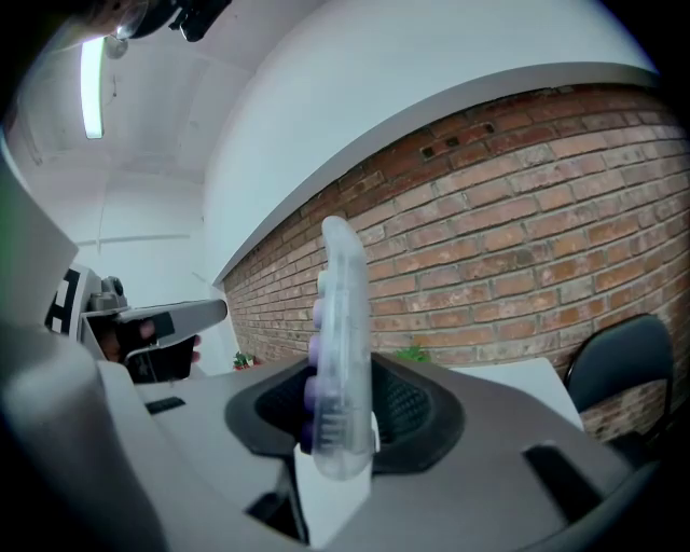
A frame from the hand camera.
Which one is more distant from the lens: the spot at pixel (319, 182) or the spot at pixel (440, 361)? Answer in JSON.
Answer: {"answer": "spot at pixel (319, 182)"}
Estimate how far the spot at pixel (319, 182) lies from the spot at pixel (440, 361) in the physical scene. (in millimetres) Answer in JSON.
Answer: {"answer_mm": 689}
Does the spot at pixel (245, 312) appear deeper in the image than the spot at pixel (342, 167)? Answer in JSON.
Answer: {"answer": true}
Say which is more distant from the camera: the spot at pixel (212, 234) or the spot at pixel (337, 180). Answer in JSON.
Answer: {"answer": "spot at pixel (212, 234)"}
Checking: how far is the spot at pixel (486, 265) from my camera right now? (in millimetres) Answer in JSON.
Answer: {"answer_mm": 325}
